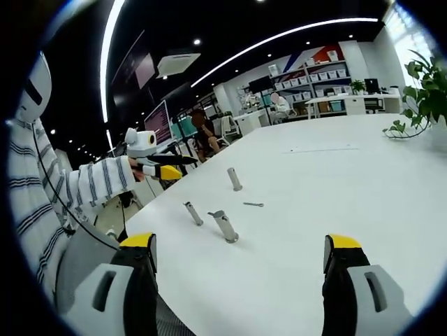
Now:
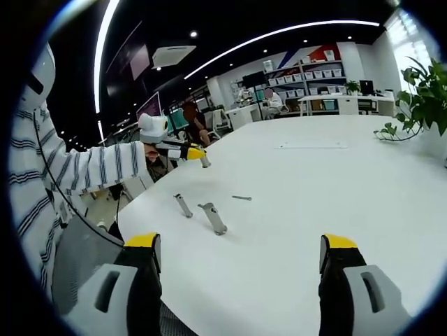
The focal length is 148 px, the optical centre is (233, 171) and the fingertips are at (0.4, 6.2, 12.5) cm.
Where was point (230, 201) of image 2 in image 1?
[241, 208]
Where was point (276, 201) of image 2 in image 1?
[289, 206]
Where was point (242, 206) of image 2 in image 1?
[254, 213]
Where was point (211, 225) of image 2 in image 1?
[221, 233]
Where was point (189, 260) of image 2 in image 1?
[199, 269]
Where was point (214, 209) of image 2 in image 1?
[225, 217]
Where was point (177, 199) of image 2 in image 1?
[187, 207]
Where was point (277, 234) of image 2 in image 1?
[290, 240]
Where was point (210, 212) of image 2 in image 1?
[221, 220]
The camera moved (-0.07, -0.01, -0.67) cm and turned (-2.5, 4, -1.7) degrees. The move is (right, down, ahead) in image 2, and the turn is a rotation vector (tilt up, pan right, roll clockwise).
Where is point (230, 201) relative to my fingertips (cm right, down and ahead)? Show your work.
Match in image 1: (241, 208)
Lens distortion: small
Corrected for the turn = (241, 208) rotated by (2.5, -4, 1.7) degrees = (230, 201)
Disparity in x = 230 − 230 = 0 px, too small to triangulate
Estimated depth ≈ 34.5 cm
Right of the camera = (x − centre x) × depth ÷ focal length = (230 − 233) × 34.5 ÷ 148 = -0.7 cm
Down from the camera = (y − centre y) × depth ÷ focal length = (201 − 171) × 34.5 ÷ 148 = 7.0 cm
From the fingertips = (right, down, depth) − fingertips = (-0.7, 7.0, 34.5) − (0.4, 6.2, 12.5) = (-1.1, 0.8, 22.0) cm
Would closing now pinch that exact spot? no
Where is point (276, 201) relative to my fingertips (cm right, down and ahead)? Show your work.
Match in image 1: (289, 206)
Lens distortion: small
Corrected for the turn = (289, 206) rotated by (2.5, -4, 1.7) degrees = (276, 200)
Disparity in y = 200 − 201 = -1 px, too small to triangulate
Estimated depth ≈ 29.6 cm
Right of the camera ≈ 9.2 cm
Down from the camera ≈ 6.2 cm
From the fingertips = (right, down, depth) − fingertips = (9.2, 6.2, 29.6) − (0.4, 6.2, 12.5) = (8.8, 0.0, 17.1) cm
Would closing now pinch that exact spot? no
